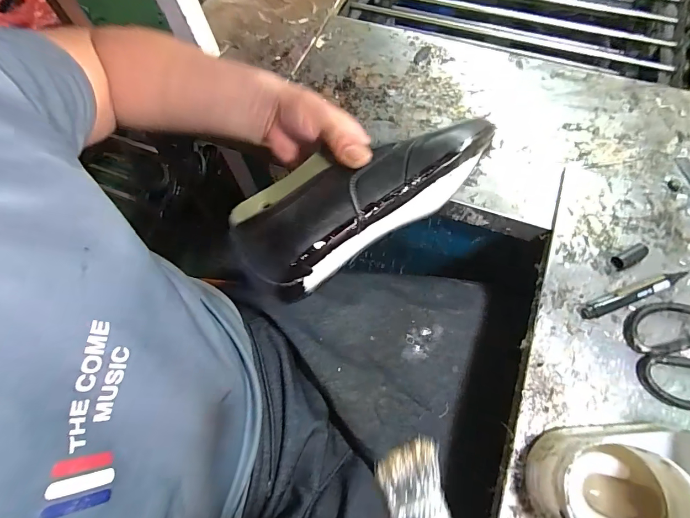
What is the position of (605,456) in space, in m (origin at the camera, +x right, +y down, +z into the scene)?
(0.224, 0.170, 0.309)

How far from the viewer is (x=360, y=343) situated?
0.477 metres

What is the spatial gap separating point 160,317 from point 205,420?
0.320 feet

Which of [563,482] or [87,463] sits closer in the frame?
[87,463]

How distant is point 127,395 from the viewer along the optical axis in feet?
0.837

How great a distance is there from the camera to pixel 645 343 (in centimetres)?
37.3

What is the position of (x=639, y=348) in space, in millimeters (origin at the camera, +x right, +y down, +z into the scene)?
(305, 92, 371)

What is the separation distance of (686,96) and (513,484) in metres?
0.586

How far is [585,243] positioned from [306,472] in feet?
1.393

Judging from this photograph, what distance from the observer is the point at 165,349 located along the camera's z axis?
0.288 m

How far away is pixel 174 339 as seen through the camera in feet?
0.982

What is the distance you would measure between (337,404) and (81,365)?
0.284 metres

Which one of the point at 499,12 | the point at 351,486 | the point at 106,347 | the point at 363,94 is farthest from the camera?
the point at 499,12

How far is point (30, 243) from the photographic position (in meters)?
0.221

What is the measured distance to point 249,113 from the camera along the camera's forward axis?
335 millimetres

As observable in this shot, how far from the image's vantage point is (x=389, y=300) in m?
0.513

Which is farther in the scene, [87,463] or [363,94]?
[363,94]

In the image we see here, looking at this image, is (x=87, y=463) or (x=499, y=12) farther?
(x=499, y=12)

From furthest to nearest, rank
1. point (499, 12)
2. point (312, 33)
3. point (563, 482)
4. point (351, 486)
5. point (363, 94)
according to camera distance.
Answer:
point (499, 12)
point (312, 33)
point (363, 94)
point (351, 486)
point (563, 482)

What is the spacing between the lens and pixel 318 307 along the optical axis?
48.5 centimetres

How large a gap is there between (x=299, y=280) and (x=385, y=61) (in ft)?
1.564

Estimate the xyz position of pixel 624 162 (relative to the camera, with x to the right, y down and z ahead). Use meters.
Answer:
(0.370, -0.128, 0.476)

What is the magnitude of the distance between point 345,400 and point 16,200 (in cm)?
35.7
